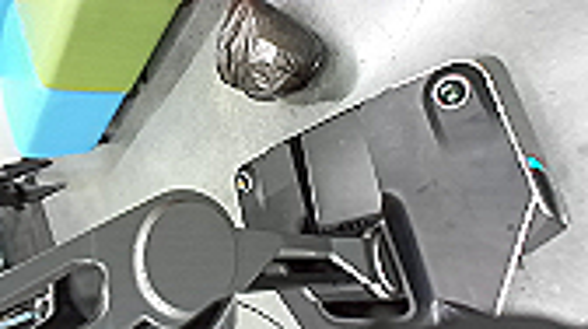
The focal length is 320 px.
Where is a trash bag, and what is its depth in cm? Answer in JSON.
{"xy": [271, 54], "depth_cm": 81.9}
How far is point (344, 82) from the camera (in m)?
0.932
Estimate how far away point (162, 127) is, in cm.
154.0
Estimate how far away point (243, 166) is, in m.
0.857
